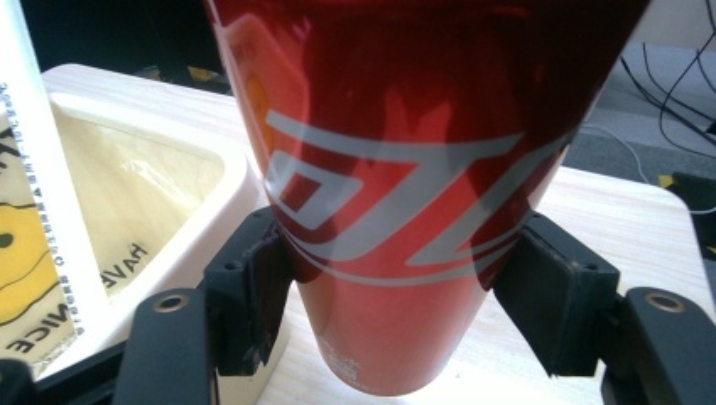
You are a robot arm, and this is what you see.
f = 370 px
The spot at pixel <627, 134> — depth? about 1.399 m
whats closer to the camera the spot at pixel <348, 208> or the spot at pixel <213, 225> the spot at pixel <348, 208>
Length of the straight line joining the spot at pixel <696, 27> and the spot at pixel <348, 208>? about 1.676 m
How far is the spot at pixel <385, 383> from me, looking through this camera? about 0.108 m
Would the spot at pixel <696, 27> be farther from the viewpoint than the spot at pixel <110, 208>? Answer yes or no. yes
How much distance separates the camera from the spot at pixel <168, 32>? about 1.372 m
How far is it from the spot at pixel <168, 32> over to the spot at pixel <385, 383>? about 1.611 m
